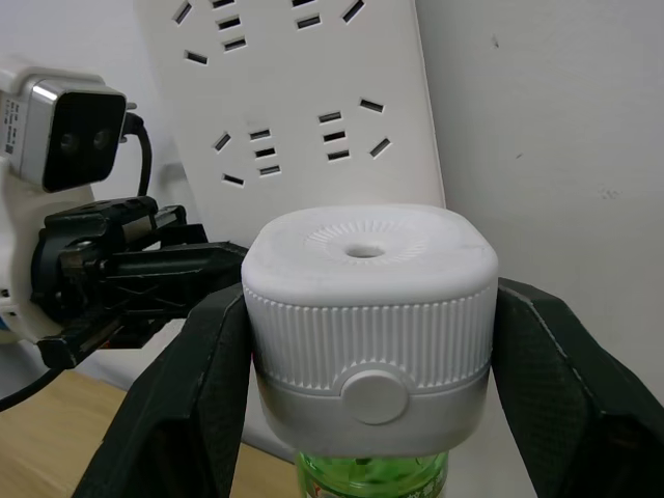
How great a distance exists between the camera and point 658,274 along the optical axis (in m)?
0.156

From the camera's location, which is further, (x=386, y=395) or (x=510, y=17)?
(x=510, y=17)

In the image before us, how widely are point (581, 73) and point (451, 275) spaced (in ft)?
0.360

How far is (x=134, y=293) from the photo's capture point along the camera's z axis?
0.487ft

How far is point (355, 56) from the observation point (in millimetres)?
120

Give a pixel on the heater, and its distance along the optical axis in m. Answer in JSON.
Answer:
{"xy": [370, 310], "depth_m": 0.075}

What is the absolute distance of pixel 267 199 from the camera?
14.1 cm

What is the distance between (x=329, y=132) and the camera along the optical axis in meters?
0.130

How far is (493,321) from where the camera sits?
8.7 cm

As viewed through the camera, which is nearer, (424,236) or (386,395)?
(386,395)

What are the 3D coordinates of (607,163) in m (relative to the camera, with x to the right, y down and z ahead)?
(0.101, -0.032, 0.146)

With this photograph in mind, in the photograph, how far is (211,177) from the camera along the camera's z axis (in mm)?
138

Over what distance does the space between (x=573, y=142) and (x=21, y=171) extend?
0.207 metres

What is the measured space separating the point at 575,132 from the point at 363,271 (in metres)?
0.117

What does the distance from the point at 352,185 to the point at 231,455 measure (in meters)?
0.090

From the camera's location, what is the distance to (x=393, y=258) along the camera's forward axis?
0.282 feet

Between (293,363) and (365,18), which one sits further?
(365,18)

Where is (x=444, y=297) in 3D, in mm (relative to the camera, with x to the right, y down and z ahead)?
(21, 9, 75)
